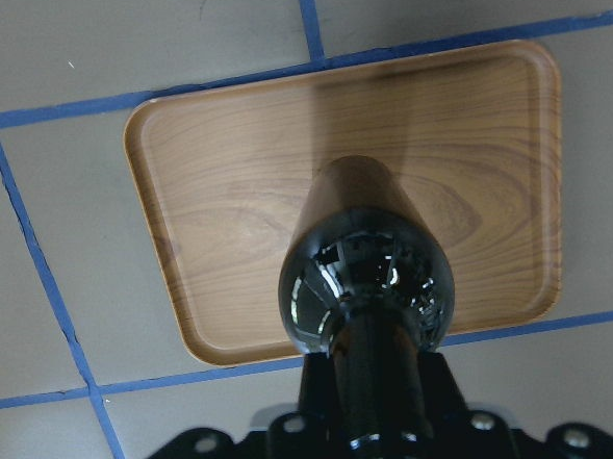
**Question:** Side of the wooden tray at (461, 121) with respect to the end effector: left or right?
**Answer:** From the hand's current position, the wooden tray at (461, 121) is to the right.

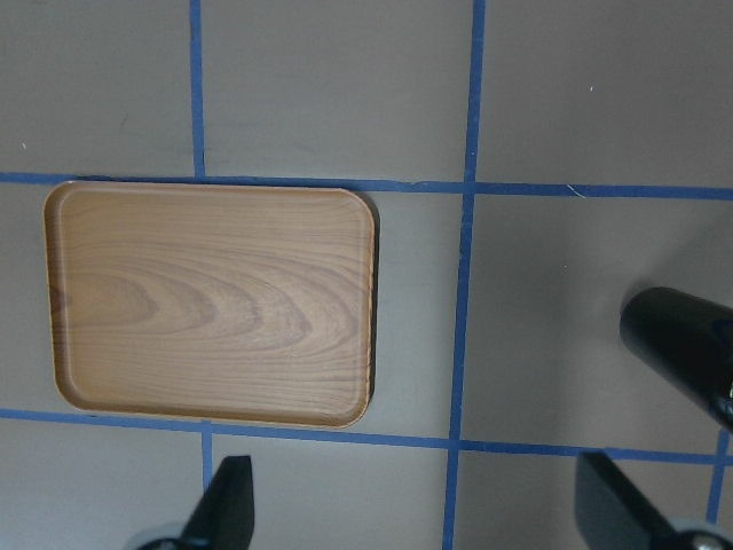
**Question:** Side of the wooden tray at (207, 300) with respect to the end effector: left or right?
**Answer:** From the hand's current position, the wooden tray at (207, 300) is to the left.

